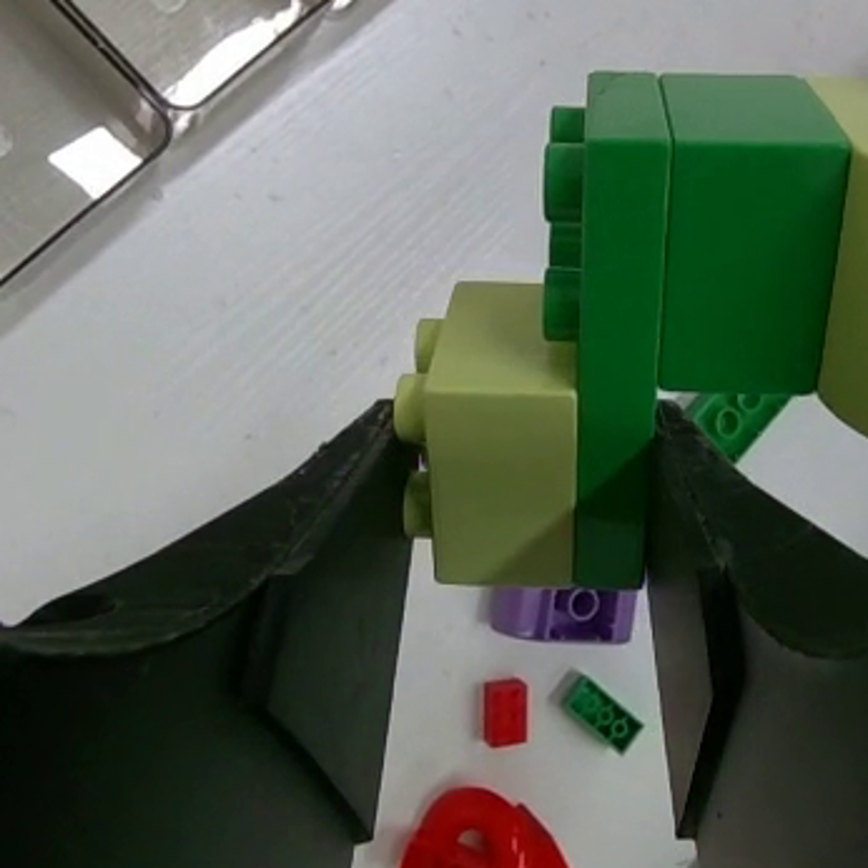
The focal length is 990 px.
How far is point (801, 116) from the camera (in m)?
0.116
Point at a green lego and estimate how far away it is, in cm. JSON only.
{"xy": [736, 422], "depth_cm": 44.0}
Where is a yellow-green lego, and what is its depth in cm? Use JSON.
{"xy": [485, 400], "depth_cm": 12.1}
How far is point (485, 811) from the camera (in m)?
0.381
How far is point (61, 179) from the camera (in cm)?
33.5
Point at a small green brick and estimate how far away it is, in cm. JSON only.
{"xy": [595, 711], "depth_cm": 40.9}
